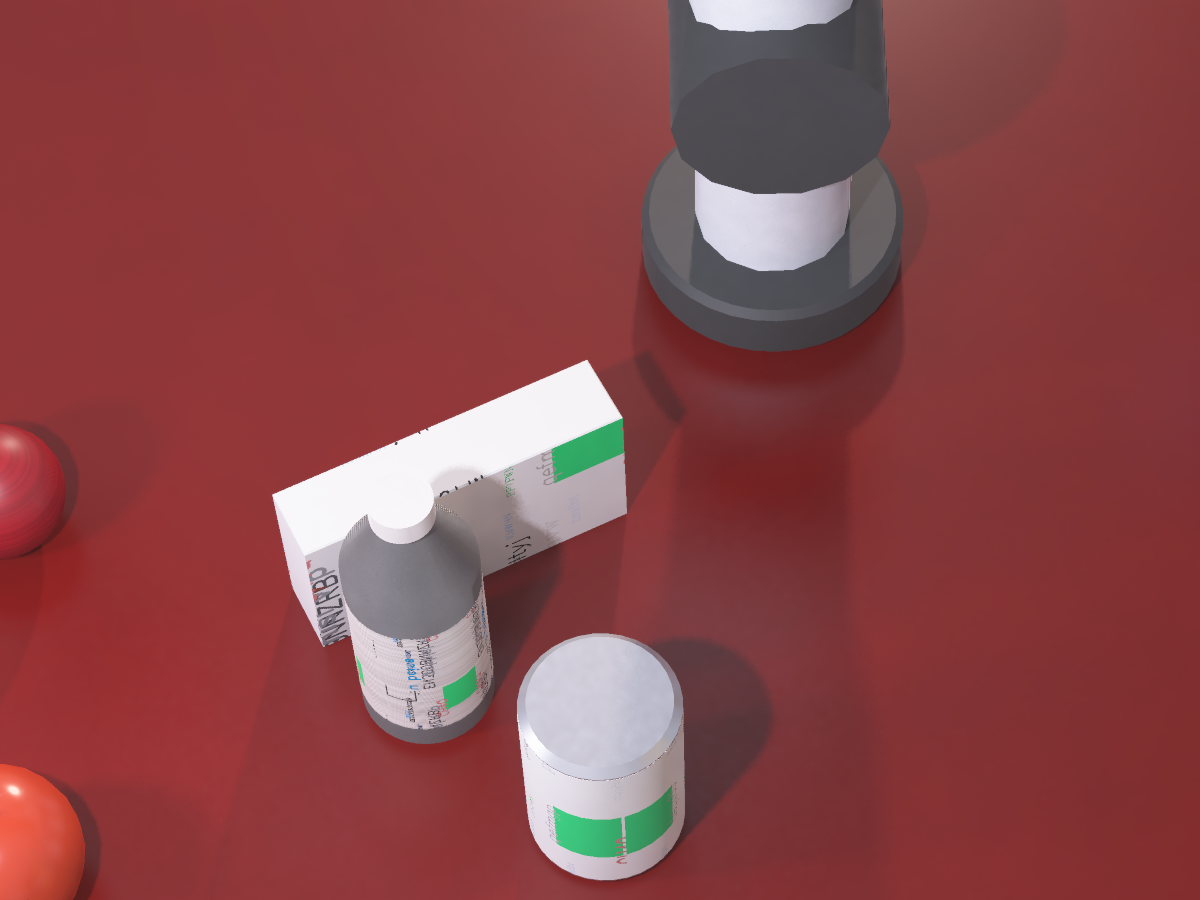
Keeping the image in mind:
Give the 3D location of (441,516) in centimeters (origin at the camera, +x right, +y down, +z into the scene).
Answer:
(-7.1, 3.0, 143.6)

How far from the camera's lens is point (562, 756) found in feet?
4.607

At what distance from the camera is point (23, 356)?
1665mm

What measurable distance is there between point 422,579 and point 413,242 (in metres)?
0.319

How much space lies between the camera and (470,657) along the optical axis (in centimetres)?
148.7

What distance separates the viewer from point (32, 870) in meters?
1.433

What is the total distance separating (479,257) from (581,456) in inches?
7.62

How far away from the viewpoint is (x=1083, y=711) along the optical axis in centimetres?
153.3

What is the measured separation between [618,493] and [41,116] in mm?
413

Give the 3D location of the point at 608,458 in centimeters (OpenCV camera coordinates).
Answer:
(0.4, 0.4, 155.1)

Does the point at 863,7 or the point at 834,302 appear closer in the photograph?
the point at 863,7

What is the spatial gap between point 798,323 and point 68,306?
0.384 m

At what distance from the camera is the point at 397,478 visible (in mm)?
1416

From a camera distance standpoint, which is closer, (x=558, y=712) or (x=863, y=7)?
(x=558, y=712)

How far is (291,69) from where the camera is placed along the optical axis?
1.766 metres

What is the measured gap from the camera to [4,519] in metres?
1.551

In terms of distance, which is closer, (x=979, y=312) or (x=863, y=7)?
(x=863, y=7)
